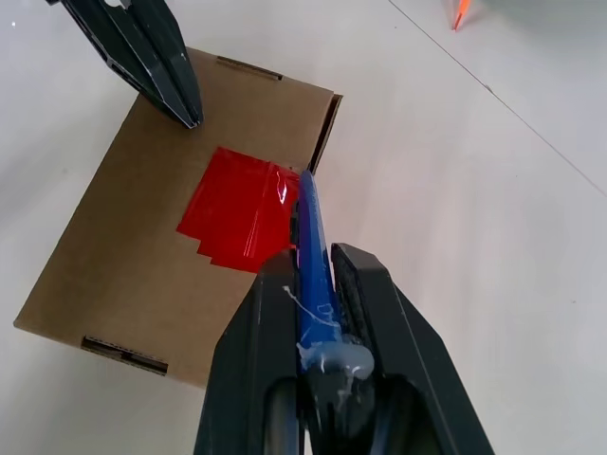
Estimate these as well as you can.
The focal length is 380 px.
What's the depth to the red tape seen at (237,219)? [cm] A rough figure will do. 15 centimetres
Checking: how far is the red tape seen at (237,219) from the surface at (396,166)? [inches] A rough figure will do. 5 inches
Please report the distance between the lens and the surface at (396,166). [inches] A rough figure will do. 10 inches
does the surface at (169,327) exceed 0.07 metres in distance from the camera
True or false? True
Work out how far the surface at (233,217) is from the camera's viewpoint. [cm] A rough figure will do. 15 centimetres
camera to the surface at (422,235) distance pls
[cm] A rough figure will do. 23 centimetres
